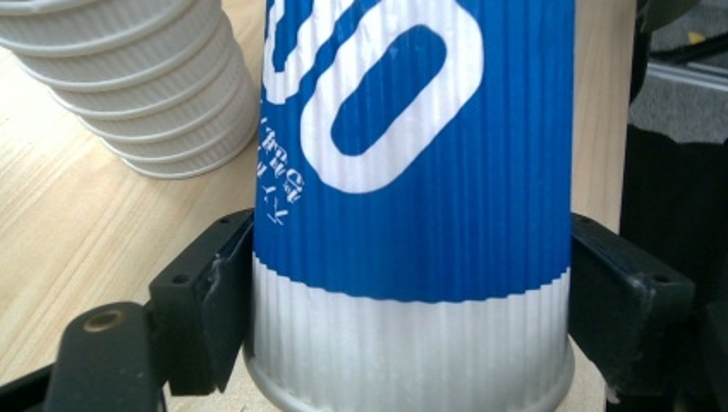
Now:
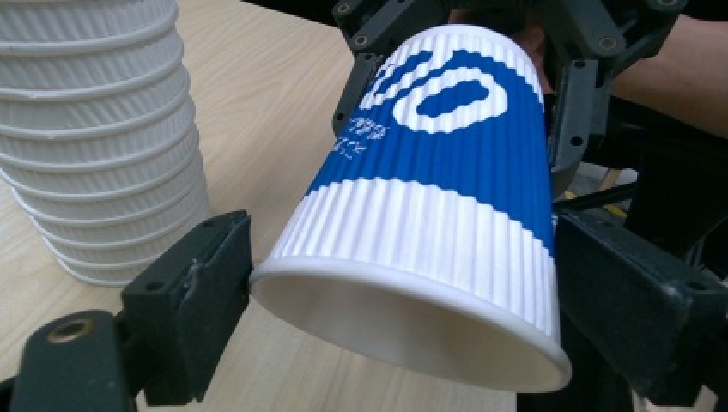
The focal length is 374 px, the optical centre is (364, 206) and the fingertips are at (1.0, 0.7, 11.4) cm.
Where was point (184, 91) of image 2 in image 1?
out of view
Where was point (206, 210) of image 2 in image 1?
[249, 90]
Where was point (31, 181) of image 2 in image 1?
[48, 70]
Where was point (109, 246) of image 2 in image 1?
[153, 138]
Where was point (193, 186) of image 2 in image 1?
[226, 61]
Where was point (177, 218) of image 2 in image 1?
[216, 102]
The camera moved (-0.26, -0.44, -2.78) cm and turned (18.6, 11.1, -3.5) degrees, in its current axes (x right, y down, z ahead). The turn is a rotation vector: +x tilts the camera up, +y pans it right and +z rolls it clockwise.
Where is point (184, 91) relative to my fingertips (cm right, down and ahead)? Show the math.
In image 1: out of view, so can't triangulate
Estimated depth ~ 15.7 cm
Right of the camera = (x - centre x) * depth / focal length = (184 - 364) * 15.7 / 374 = -7.6 cm
Down from the camera = (y - centre y) * depth / focal length = (91 - 206) * 15.7 / 374 = -4.8 cm
Offset = (right, down, depth) - fingertips = (-7.6, -4.8, 15.7) - (1.0, 0.7, 11.4) = (-8.6, -5.5, 4.3) cm
Is that point where the fingertips would close? no
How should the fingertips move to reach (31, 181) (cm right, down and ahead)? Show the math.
In image 1: (48, 70)
Lens distortion: small
With the camera's turn undone = (48, 70) rotated by (-18.6, -11.1, 3.5) degrees = (-60, 160)
Parallax in x = -60 - 31 = -91 px
Pixels from centre = -60 - 364 = -424 px
Depth = (focal length * move right - pixels from centre * move ahead) / parallax = (374 * (-0.26) - (-424) * (-2.78)) / (-91) = (-97.24 - 1178.72) / (-91) = -1275.96 / (-91) = 14.0 cm
Right of the camera ~ -12.6 cm
Down from the camera ~ -1.0 cm
Offset = (right, down, depth) - fingertips = (-12.6, -1.0, 14.0) - (1.0, 0.7, 11.4) = (-13.6, -1.7, 2.6) cm
Is that point where the fingertips would close? no
